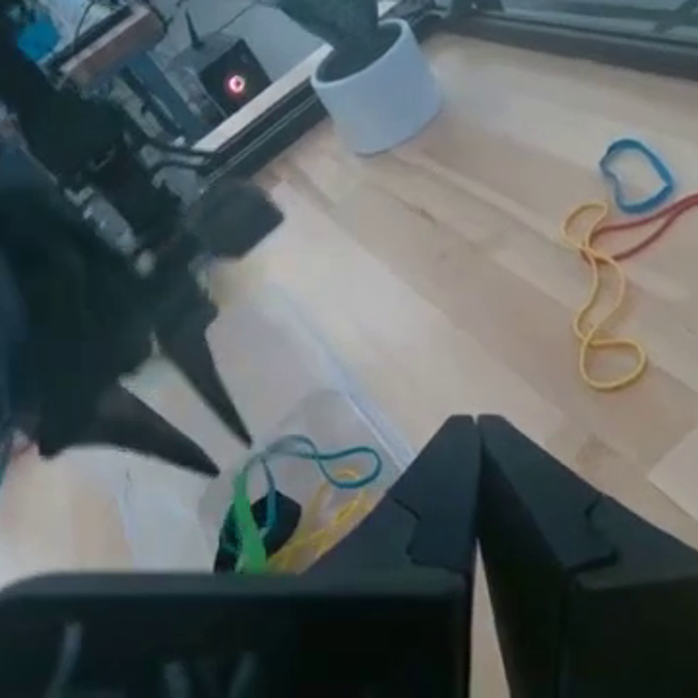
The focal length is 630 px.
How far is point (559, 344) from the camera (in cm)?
34.4
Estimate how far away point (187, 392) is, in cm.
46.9
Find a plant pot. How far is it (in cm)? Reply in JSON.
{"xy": [384, 99], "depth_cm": 54.7}
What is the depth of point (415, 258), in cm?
45.2
